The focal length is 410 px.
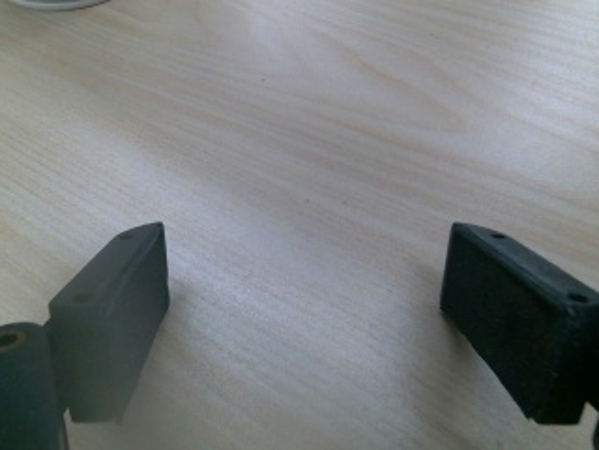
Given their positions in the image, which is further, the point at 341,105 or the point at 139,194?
the point at 341,105

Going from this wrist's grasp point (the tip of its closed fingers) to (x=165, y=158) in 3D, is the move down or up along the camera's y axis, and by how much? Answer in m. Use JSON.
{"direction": "up", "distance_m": 0.028}

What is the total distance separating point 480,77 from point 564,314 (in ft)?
0.369

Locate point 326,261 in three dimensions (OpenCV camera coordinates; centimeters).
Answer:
(0.7, 1.0, 11.2)

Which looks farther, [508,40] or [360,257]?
[508,40]

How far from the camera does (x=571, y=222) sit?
123 millimetres

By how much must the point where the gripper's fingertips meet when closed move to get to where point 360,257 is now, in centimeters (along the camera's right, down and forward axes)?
(1.6, 0.3, 0.0)

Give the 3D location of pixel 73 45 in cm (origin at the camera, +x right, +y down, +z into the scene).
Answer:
(-8.8, -7.0, 15.1)

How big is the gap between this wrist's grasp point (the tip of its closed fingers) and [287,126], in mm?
45

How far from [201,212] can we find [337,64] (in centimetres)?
7.8

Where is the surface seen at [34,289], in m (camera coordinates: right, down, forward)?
(-0.071, 0.017, 0.103)

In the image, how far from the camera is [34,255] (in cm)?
10.8

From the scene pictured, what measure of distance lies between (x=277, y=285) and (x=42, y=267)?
0.213 feet

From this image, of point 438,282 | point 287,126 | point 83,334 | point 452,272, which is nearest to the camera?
point 83,334

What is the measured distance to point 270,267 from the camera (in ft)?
0.362

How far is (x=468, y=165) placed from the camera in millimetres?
131

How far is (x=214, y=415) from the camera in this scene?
3.60 inches

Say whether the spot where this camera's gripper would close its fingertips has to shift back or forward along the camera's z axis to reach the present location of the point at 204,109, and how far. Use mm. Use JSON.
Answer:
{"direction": "forward", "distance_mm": 25}

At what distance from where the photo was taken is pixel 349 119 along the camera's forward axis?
138 millimetres

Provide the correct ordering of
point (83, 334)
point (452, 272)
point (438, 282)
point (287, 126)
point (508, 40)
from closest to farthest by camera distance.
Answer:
point (83, 334)
point (452, 272)
point (438, 282)
point (287, 126)
point (508, 40)

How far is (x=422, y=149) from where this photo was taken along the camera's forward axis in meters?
0.133

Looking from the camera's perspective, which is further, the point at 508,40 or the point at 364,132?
the point at 508,40

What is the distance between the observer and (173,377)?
0.095 metres

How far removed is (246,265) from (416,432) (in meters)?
0.057

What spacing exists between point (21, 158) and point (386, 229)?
11.6cm

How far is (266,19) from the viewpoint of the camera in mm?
163

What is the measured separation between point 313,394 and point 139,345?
1.68 inches
